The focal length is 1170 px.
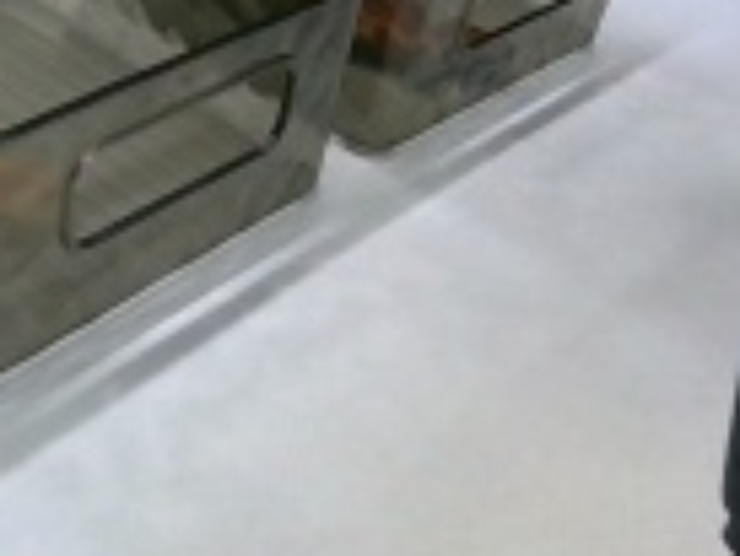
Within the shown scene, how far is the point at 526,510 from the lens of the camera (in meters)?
0.29

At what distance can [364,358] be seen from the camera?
322mm

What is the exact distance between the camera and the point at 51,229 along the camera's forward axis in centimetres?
26.9

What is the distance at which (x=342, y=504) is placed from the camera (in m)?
0.28

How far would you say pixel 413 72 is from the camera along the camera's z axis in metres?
0.38

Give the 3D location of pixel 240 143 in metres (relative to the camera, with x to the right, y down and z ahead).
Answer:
(-0.044, -0.045, 0.383)

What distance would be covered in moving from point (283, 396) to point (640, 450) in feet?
0.31

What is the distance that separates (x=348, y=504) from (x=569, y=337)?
97mm

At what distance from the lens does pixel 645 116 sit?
0.46m

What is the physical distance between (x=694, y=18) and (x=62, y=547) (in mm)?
392

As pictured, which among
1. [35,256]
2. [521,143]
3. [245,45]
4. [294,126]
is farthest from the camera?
[521,143]

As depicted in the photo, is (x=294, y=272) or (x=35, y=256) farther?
(x=294, y=272)

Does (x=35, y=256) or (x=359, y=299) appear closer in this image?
(x=35, y=256)

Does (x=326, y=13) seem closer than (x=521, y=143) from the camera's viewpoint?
Yes

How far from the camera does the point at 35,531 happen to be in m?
0.26

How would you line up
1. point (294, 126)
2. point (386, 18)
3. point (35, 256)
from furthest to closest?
point (386, 18)
point (294, 126)
point (35, 256)

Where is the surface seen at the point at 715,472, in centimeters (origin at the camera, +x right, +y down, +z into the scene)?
(8.7, 5.0, 31.8)

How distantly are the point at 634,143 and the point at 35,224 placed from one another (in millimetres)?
250

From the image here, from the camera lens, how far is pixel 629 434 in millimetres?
323

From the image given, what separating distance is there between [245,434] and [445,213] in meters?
0.12

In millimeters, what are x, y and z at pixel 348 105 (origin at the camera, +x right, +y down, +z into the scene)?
(-8, -58, 393)

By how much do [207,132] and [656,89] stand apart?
19.1 cm

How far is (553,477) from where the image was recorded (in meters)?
0.30
